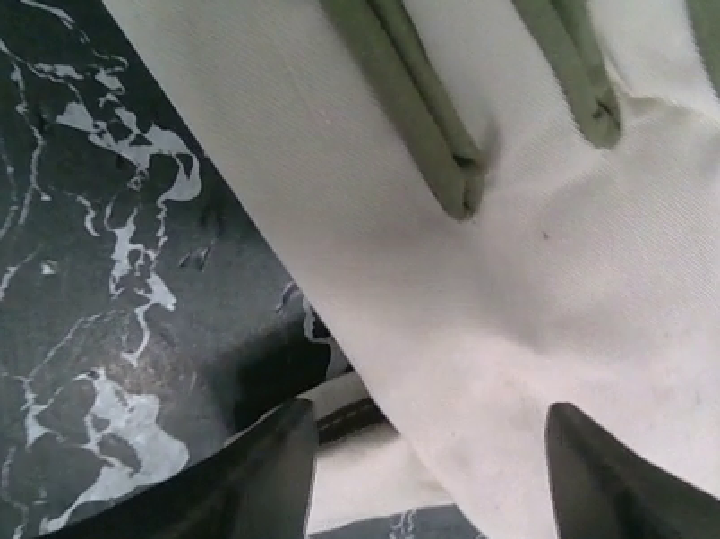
Q: What's the left-right separation from the fingertips to the glove at (665, 264) in m? Round it.
A: 0.05 metres right
Q: Distance from the jaw tips to the glove at (665, 264) along the approach axis in m? Round it.
A: 0.03 metres
